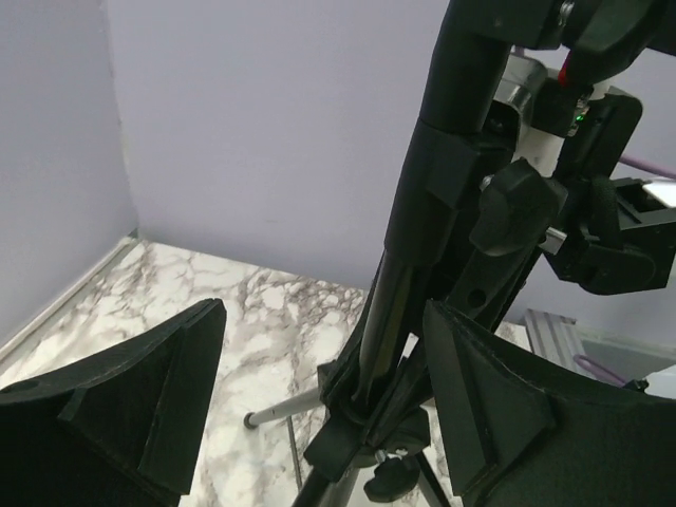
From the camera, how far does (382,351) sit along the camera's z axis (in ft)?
0.572

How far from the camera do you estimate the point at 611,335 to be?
2.439 feet

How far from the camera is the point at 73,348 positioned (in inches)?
21.49

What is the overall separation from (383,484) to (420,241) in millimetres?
123

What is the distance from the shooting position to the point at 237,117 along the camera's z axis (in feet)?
2.089

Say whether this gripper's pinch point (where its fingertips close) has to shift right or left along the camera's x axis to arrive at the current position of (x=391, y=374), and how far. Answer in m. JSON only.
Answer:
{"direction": "right", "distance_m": 0.029}

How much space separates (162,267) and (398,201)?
65.1 centimetres

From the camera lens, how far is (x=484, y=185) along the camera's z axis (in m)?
0.116

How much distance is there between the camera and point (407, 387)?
18.7cm

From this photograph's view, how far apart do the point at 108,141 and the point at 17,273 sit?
24.5cm

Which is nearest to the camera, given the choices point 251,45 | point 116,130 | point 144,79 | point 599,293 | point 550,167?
point 550,167

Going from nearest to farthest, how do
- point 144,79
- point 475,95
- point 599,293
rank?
point 475,95 → point 599,293 → point 144,79

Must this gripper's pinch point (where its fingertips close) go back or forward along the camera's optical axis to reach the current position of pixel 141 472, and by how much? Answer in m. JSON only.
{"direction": "back", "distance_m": 0.061}

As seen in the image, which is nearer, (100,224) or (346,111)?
(346,111)

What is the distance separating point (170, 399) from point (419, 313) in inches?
3.97

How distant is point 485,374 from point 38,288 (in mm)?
673

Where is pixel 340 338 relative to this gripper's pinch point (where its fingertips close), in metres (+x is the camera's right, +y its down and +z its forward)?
(0.005, 0.104, 0.488)

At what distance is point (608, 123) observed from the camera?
238 mm

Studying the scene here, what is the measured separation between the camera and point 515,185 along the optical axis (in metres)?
0.104

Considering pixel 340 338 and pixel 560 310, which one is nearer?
pixel 340 338

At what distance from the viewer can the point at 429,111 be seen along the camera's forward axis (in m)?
0.123

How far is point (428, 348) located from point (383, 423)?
65mm

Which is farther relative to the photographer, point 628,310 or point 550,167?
point 628,310

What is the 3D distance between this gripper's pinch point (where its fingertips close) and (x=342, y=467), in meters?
0.091

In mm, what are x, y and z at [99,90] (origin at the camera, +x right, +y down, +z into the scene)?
(-359, -250, 608)

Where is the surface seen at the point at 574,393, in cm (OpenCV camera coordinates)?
(3.7, 2.2, 6.6)

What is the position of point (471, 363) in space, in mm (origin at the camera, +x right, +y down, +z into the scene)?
(30, 24, 96)
